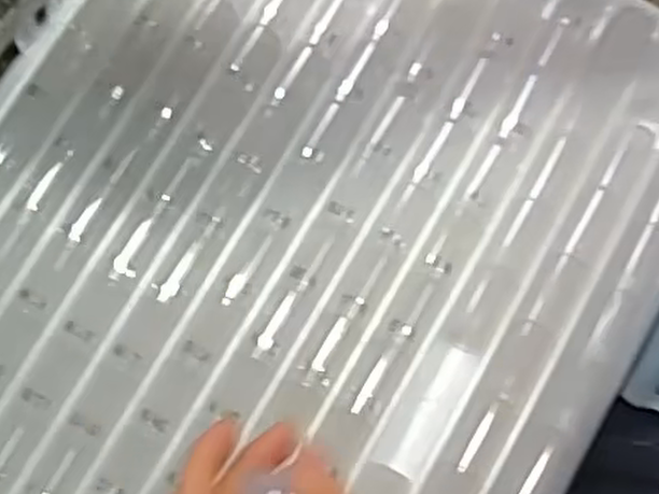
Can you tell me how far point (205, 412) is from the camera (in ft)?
1.199

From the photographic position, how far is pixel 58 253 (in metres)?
0.386

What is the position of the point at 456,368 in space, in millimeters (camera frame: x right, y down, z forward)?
(59, 59, 389)

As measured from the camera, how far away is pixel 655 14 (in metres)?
0.455

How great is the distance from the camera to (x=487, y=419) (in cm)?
38.0

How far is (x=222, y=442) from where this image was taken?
28.5 centimetres

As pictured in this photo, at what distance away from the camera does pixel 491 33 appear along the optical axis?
0.443m

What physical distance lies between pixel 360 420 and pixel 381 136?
0.142 meters

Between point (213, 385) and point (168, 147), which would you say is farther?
point (168, 147)

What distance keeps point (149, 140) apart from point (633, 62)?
0.249m

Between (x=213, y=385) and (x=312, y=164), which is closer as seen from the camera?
(x=213, y=385)

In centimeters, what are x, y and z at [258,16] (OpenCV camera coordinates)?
(-3.8, -11.5, 43.7)

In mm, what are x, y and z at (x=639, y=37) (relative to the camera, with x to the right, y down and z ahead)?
(155, -103, 451)

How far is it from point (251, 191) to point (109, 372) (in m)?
0.113

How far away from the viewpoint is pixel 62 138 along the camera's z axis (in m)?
0.405

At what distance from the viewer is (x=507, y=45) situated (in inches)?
17.25

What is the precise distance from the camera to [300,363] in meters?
0.379

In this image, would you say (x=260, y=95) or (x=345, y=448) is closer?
(x=345, y=448)

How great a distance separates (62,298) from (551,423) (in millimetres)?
239

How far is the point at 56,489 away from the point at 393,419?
0.159 m

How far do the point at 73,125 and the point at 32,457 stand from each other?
16.6cm
